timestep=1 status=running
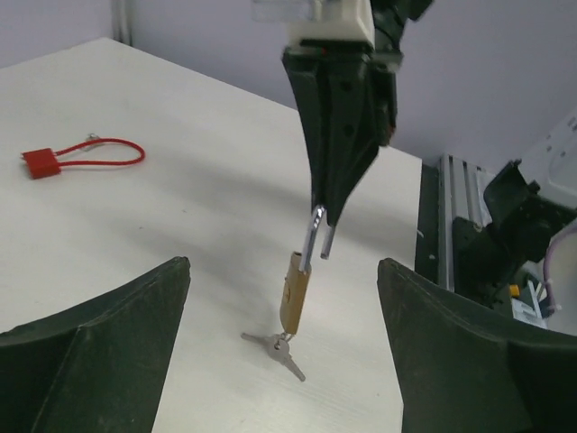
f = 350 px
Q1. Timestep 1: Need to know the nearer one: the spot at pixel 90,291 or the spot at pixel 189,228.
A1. the spot at pixel 90,291

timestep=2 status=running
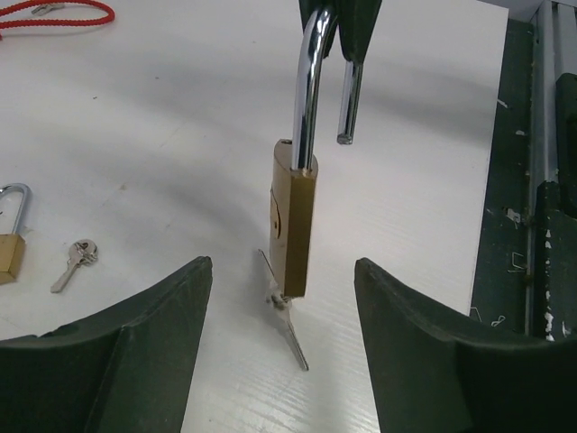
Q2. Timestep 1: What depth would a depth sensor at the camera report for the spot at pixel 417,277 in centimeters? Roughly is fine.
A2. 12 centimetres

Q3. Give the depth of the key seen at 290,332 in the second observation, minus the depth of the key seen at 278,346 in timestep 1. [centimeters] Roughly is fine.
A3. -14 centimetres

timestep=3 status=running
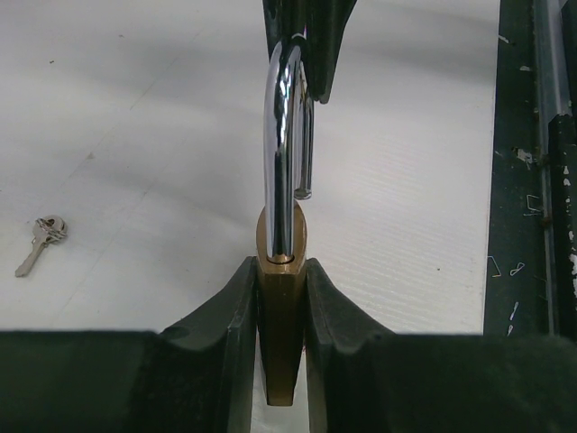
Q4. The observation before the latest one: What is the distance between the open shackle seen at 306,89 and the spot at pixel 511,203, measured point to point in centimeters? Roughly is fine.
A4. 25 centimetres

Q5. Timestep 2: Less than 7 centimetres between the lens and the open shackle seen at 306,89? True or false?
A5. false

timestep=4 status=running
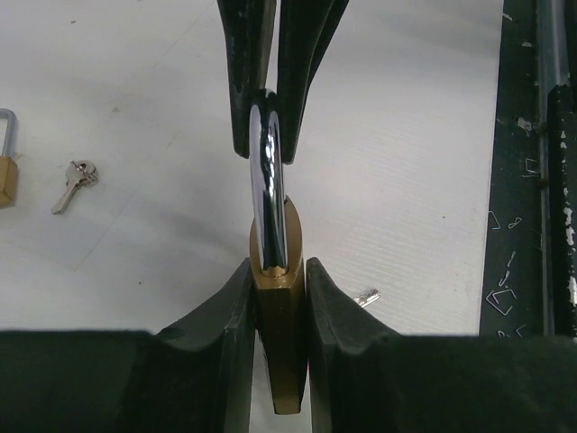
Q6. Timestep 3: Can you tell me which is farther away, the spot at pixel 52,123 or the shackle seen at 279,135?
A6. the spot at pixel 52,123

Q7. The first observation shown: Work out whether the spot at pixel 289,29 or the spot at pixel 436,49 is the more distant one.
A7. the spot at pixel 436,49

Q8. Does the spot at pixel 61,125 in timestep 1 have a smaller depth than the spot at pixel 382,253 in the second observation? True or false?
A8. false

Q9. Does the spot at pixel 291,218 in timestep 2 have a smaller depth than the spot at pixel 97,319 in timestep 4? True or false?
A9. true

